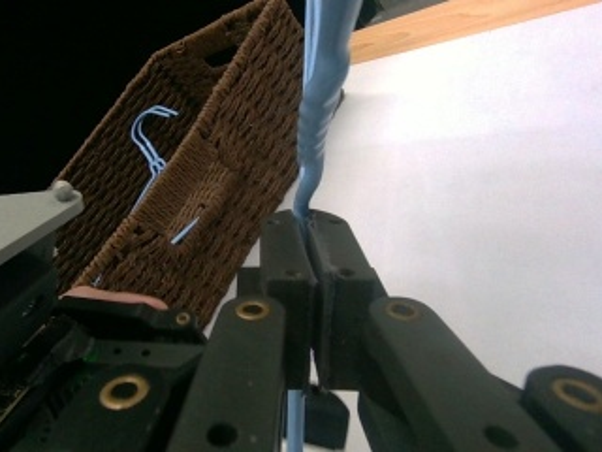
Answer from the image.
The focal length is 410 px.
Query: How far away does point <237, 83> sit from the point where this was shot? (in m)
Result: 0.327 m.
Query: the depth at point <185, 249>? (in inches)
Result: 12.4 in.
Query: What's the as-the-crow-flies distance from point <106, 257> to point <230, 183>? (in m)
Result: 0.115 m.
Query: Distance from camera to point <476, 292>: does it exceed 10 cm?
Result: Yes.
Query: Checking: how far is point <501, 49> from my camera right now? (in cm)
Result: 32.4 cm.
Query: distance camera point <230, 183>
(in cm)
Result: 33.7 cm.
